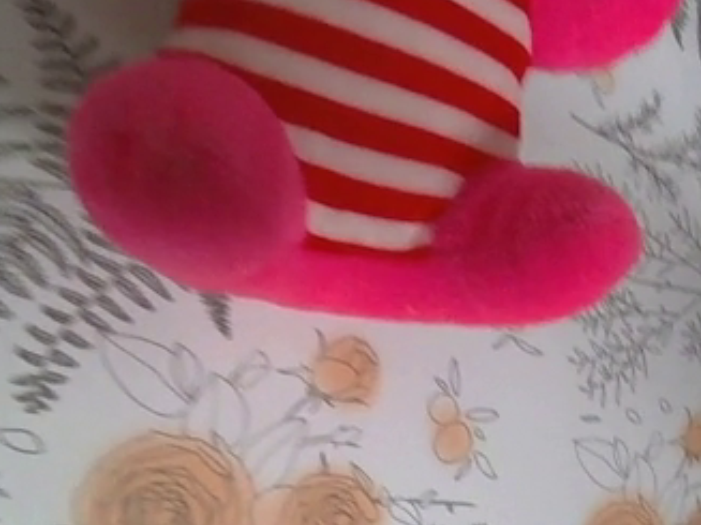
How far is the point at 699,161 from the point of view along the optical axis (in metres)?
0.292

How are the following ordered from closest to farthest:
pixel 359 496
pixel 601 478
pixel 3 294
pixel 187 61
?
1. pixel 187 61
2. pixel 3 294
3. pixel 359 496
4. pixel 601 478

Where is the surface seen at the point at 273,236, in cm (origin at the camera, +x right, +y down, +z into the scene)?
(-1.3, -0.4, 15.1)

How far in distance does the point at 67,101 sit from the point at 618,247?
0.125 m

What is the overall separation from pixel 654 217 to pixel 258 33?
169mm

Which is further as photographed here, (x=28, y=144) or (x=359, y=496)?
(x=359, y=496)

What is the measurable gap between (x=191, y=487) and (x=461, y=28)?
12.0 centimetres

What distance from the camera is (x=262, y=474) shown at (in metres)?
0.208

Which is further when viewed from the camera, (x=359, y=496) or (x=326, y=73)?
(x=359, y=496)

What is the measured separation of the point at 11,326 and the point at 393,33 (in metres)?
0.101

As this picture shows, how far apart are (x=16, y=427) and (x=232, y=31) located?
0.095m

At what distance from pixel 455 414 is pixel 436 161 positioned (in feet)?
0.292

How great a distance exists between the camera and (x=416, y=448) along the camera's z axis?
22.7 centimetres

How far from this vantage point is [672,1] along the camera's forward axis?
0.186 meters

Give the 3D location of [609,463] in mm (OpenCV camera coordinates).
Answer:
(84, 65, 257)

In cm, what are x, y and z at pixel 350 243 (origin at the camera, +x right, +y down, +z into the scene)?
(0.0, -0.4, 17.1)

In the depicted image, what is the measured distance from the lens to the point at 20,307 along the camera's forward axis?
0.622 feet

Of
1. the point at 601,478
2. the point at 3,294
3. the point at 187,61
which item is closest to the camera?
the point at 187,61

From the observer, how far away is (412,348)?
231 mm

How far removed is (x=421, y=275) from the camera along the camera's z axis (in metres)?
0.178

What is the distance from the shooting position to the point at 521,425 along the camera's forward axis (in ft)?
0.799

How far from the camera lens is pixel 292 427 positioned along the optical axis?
212 millimetres

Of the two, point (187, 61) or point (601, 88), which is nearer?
point (187, 61)
